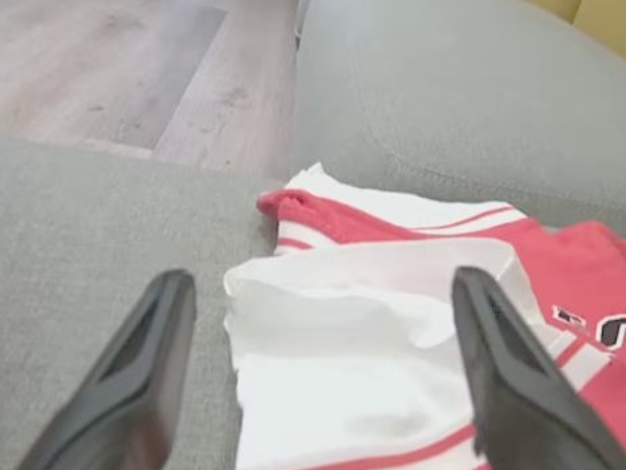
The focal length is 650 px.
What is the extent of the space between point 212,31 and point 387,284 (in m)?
1.89

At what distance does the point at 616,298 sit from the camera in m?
0.32

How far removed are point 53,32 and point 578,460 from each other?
184.1 centimetres

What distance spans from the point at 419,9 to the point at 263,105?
607 millimetres

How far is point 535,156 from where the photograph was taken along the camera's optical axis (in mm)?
595

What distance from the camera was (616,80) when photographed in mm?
880

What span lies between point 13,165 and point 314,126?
1.672 feet

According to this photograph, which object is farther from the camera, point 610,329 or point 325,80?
point 325,80

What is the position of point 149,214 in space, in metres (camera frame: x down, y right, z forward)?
(-0.010, -0.080, 0.320)

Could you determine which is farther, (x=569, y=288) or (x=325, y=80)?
(x=325, y=80)

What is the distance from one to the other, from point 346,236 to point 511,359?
20.0 cm

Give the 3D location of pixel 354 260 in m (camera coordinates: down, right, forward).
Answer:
(0.010, 0.016, 0.252)

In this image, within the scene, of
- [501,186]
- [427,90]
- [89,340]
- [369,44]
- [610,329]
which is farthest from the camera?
[369,44]

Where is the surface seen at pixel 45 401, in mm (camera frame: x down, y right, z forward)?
(53, -84, 204)

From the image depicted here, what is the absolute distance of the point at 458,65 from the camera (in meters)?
0.76

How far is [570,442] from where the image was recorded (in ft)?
0.25

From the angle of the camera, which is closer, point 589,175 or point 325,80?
point 589,175

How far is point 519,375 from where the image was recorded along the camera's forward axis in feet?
0.29

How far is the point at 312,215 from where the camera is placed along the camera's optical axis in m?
0.30

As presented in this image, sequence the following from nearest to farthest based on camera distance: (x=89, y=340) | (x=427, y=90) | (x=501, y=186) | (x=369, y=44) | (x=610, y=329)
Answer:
(x=89, y=340) → (x=610, y=329) → (x=501, y=186) → (x=427, y=90) → (x=369, y=44)

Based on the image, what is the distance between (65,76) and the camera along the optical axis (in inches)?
56.59

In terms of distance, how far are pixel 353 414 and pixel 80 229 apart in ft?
0.53

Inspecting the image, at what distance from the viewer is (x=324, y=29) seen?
3.507 ft
